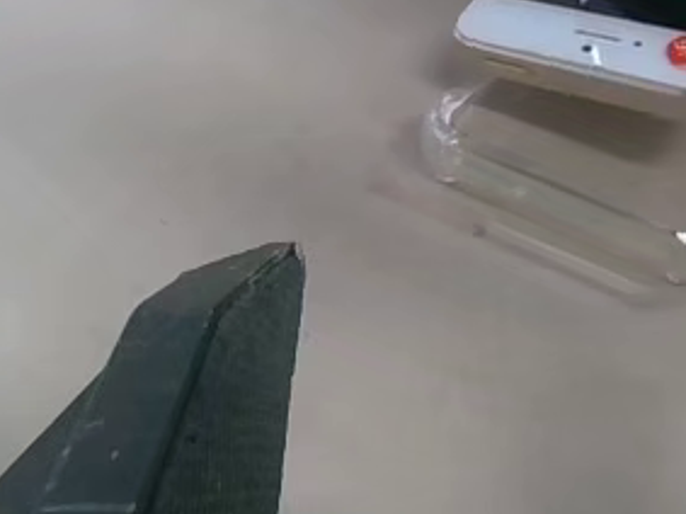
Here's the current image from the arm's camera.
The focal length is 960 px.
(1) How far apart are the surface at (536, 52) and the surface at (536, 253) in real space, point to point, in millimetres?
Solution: 36
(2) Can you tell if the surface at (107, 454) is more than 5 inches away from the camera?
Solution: Nope.
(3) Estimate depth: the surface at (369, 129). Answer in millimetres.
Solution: 182
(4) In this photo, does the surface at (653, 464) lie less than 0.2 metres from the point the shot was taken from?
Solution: Yep.
